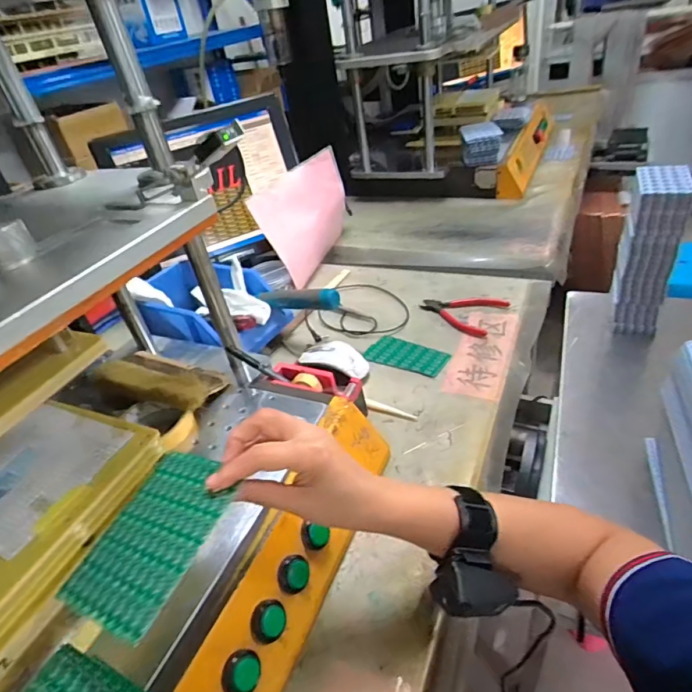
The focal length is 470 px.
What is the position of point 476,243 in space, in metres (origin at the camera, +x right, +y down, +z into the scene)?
(0.289, -0.227, 1.033)

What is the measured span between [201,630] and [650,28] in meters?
2.36

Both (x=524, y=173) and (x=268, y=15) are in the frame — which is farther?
(x=524, y=173)

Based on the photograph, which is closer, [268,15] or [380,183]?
[268,15]

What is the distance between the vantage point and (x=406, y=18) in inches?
55.46

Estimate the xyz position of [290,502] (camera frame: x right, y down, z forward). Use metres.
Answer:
(-0.041, 0.115, 0.341)

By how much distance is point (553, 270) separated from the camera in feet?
2.98

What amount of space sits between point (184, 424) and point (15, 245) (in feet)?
0.83

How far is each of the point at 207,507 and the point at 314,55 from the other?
1.17 metres

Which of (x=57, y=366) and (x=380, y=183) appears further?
(x=380, y=183)

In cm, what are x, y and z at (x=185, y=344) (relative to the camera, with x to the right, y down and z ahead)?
(-25.7, -0.2, 74.6)

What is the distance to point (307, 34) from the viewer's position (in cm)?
112.8

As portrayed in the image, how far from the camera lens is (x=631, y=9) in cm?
179.5

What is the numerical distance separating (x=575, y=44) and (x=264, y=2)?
62.05 inches

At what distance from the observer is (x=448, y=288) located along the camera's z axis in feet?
2.89

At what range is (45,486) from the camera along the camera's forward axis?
15.64 inches

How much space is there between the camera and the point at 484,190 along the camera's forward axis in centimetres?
114.6

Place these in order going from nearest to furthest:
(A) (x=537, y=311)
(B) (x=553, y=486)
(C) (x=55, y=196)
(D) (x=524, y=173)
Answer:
(C) (x=55, y=196)
(B) (x=553, y=486)
(A) (x=537, y=311)
(D) (x=524, y=173)

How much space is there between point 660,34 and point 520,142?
3.375ft

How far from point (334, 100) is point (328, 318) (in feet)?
2.31

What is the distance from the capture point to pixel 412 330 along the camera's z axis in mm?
789

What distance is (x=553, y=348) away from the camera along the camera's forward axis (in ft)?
3.28

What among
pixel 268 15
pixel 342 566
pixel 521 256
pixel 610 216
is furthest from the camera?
pixel 610 216
